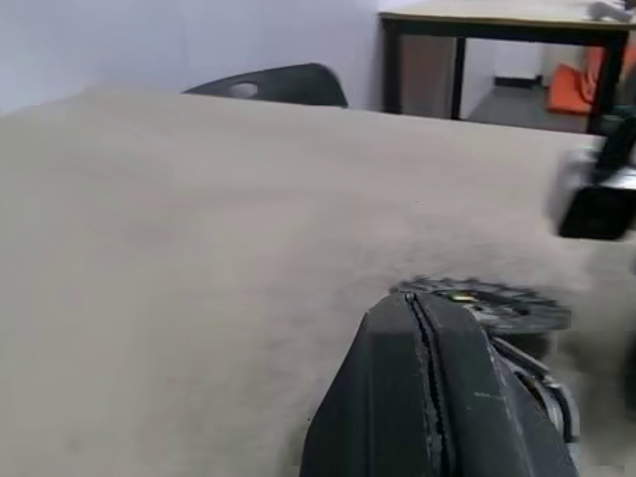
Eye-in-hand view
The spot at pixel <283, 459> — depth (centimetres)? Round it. 20
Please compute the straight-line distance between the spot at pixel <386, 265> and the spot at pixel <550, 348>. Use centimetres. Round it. 12
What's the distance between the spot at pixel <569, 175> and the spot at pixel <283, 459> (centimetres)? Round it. 17
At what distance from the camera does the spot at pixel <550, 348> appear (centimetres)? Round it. 24
